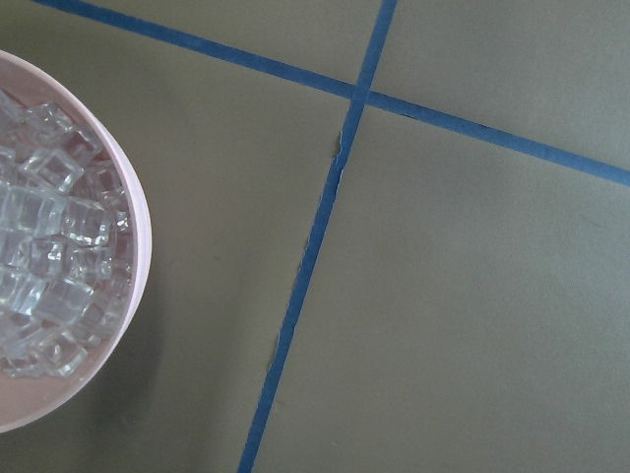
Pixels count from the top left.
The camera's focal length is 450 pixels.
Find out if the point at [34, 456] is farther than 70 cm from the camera No
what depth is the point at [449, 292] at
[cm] 32.4 cm
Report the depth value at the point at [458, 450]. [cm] 33.0 cm
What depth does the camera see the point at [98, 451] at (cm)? 32.8 cm
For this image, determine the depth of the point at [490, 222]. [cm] 32.1 cm
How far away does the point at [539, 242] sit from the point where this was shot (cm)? 32.2 cm
